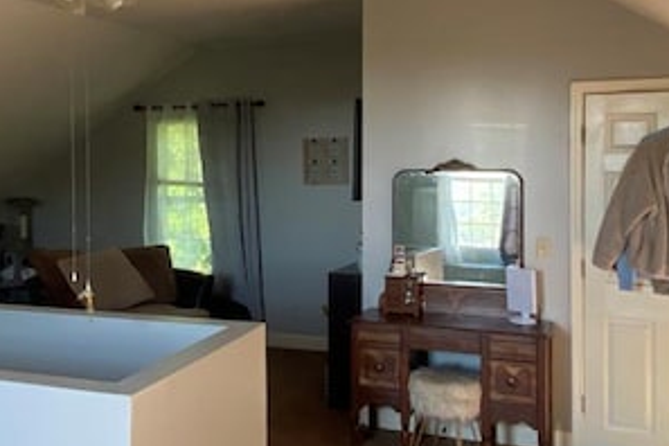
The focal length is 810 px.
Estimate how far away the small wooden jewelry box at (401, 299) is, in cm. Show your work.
Opposite edges: (408, 273), (407, 318)
Actual span: about 24.1 cm
Span in the image = sqrt((408 - 407)^2 + (318 - 273)^2) = 45 px
Distance from the camera = focal length * actual span / span in the image = 810 * 24.1 / 45 = 433.8 cm
